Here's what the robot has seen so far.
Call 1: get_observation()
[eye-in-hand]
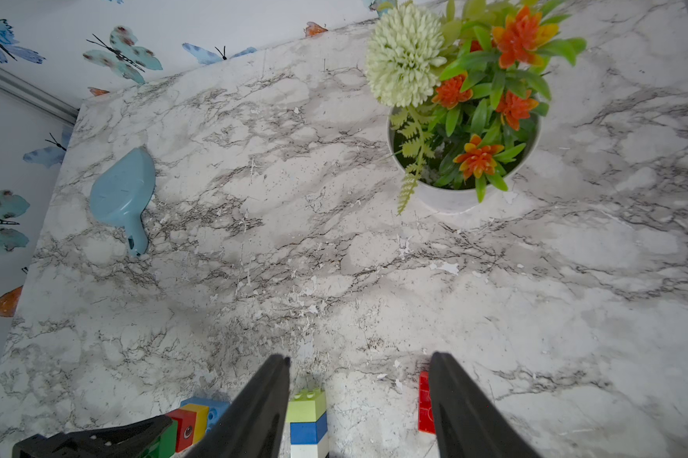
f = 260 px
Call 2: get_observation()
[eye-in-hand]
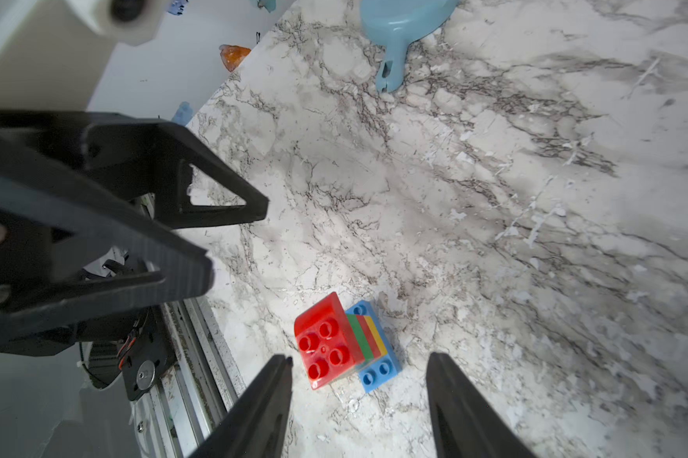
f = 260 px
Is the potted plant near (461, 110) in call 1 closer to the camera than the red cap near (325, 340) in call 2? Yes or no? no
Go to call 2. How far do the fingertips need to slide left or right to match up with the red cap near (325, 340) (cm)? 1.8 centimetres to the left
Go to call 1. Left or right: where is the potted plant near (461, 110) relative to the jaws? right
